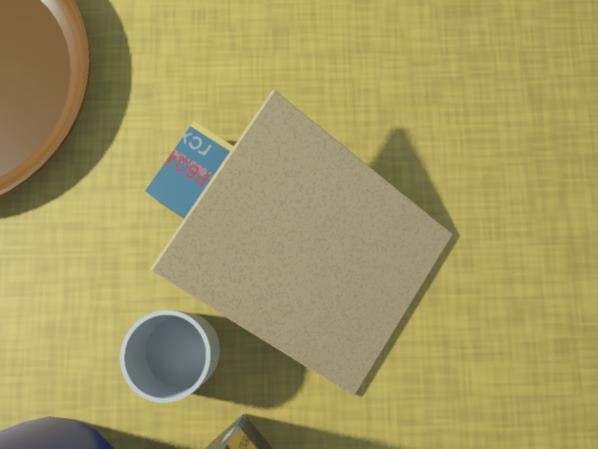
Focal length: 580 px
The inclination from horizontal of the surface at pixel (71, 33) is 27°.
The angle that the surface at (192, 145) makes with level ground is 0°.
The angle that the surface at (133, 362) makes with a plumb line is 1°.
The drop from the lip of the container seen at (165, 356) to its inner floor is 4.2 centimeters.
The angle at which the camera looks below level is 81°.
